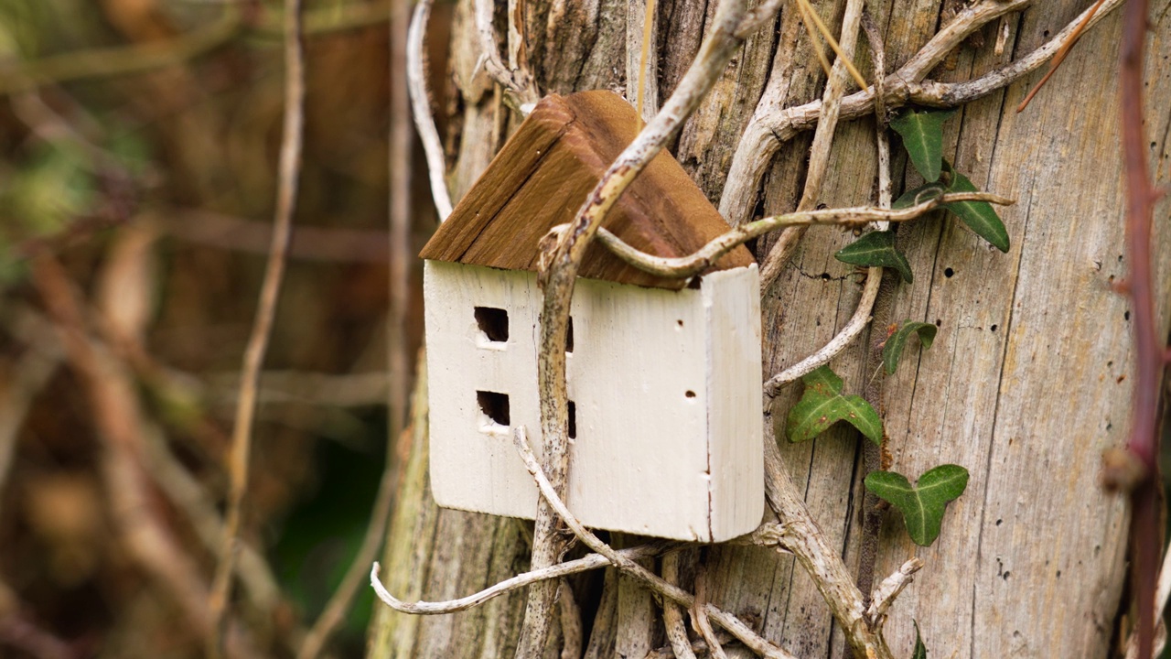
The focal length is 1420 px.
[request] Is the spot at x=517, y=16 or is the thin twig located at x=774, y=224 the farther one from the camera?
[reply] spot at x=517, y=16
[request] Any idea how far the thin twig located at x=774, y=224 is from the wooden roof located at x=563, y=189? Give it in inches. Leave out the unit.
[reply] 1.6
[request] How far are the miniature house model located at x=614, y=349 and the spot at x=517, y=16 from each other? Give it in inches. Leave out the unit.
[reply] 3.4
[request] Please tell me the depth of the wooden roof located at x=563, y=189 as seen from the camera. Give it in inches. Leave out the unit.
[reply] 10.4
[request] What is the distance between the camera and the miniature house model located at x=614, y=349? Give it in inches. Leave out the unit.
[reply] 10.5
